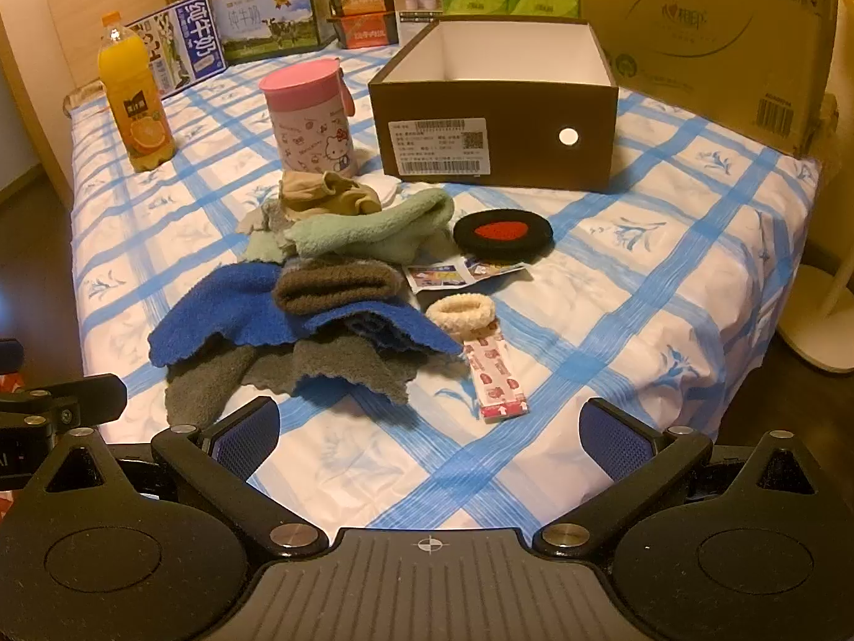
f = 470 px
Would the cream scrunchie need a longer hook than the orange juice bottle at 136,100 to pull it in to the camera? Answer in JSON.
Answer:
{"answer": "no"}
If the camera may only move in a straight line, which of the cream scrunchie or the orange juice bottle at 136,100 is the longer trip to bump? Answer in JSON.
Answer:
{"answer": "the orange juice bottle"}
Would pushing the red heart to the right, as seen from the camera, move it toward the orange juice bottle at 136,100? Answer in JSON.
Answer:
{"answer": "no"}
